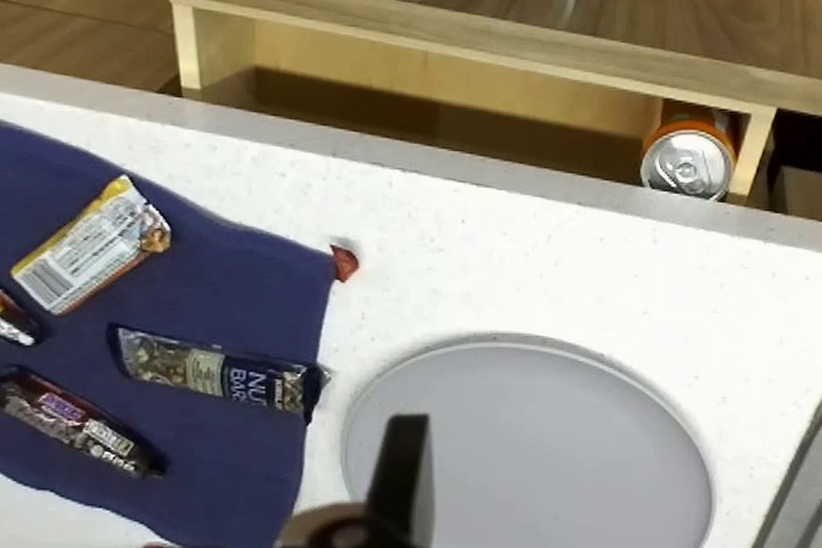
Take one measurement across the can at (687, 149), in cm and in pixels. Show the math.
Real size ≈ 5.4 cm
Opposite edges: (644, 141), (734, 159)
Size in the image = √((734 - 644)² + (159 - 141)²) = 92 px
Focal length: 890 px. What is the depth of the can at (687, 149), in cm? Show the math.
Distance from the camera = focal length × real size / size in the image = 890 × 5.4 / 92 = 52.2 cm
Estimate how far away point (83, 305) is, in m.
0.611
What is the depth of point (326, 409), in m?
0.637
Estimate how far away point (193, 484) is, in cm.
70.6
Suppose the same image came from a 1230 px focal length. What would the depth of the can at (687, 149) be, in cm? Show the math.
Distance from the camera = focal length × real size / size in the image = 1230 × 5.4 / 92 = 72.2 cm
